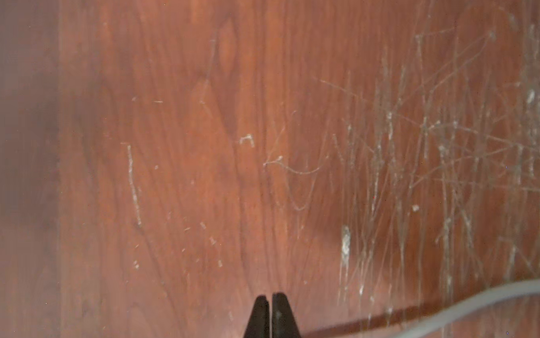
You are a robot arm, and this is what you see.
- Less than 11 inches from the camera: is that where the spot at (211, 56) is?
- Yes
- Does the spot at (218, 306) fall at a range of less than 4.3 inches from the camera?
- No
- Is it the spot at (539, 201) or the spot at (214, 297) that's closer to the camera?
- Pretty sure it's the spot at (539, 201).
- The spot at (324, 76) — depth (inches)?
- That's 4.7 inches.
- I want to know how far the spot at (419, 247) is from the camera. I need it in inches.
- The spot at (419, 247) sits about 4.1 inches away.
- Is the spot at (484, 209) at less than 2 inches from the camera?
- No
